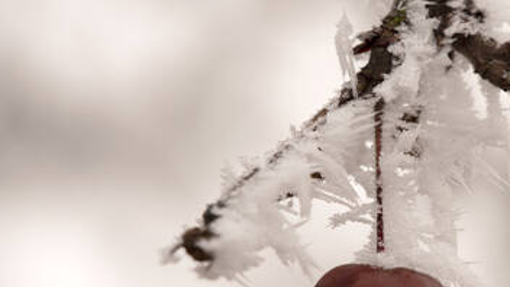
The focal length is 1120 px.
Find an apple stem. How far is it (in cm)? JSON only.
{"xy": [378, 171], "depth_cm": 15.4}
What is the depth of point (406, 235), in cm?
16.1
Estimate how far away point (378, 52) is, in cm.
15.1
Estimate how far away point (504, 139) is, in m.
0.158
